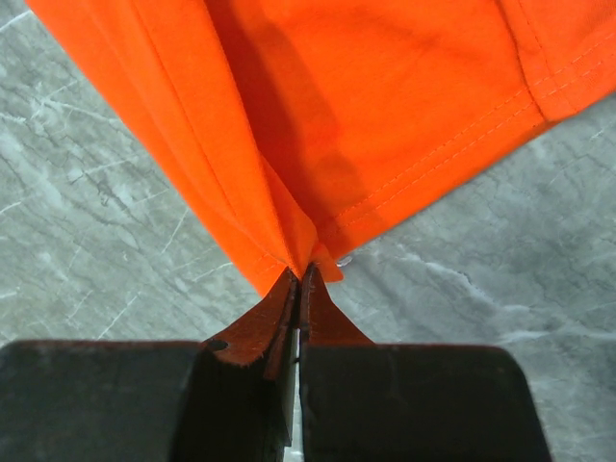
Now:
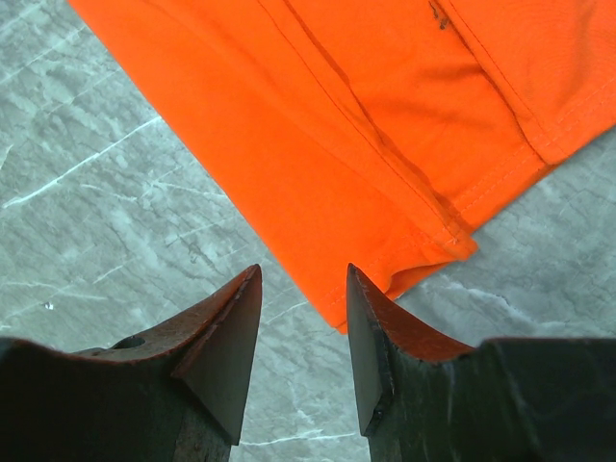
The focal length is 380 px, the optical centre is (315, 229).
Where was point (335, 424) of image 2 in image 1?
hidden
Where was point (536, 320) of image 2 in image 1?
[498, 303]
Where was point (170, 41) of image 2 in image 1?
out of view
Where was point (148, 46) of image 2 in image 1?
out of view
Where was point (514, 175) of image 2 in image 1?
[501, 130]
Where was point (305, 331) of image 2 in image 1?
[237, 292]
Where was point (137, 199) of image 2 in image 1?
[26, 121]
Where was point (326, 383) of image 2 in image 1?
hidden
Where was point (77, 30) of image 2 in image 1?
out of view
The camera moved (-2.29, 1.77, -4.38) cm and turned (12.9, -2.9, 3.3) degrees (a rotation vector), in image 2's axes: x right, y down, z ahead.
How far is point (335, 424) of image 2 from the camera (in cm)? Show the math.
In image 1: hidden, so can't triangulate
Depth by eye ≈ 24.6 cm
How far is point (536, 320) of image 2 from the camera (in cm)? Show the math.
In image 1: (498, 303)
Lens distortion: small
With the camera's turn undone = (498, 303) rotated by (-12.9, 2.9, -3.3) degrees = (544, 388)
Parallax in y = 388 − 320 = 68 px
Pixels from centre = 388 − 229 = 159 px
Depth = (focal length × move down − pixels from centre × move ahead) / parallax = (380 × 1.77 − 159 × (-4.38)) / 68 = (672.6 − (-696.42)) / 68 = 1369.02 / 68 = 20.1 cm
